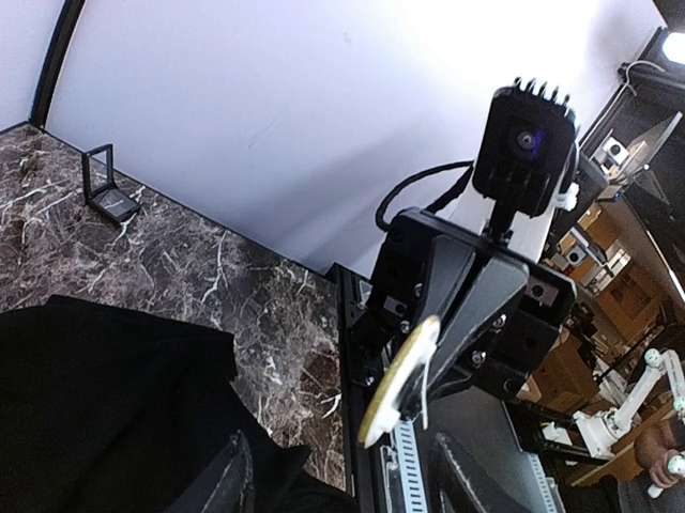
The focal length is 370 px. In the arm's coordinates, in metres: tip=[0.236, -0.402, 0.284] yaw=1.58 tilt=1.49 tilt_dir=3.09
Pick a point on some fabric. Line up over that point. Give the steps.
Fabric: at (120, 403)
Going straight down, the gripper lands at: (342, 452)
Gap right in the picture ≈ -0.084 m
Gap up in the picture ≈ 0.123 m
Picture right, in the arm's axes = (cos(yaw), sin(yaw)) = (cos(1.58), sin(1.58)) = (-0.009, 1.000)
Picture up, in the arm's axes = (-sin(yaw), cos(yaw)) = (-1.000, -0.009)
Move = gap right × picture right + gap up × picture up = -0.084 × (-0.009, 1.000) + 0.123 × (-1.000, -0.009) = (-0.122, -0.085) m
New position = tip + move = (0.236, -0.402) + (-0.122, -0.085) = (0.114, -0.487) m
Distance to move = √((-0.122)² + (-0.085)²) = 0.149 m
Lined up before moving (within 0.02 m)? 0.149 ≥ 0.02, so no
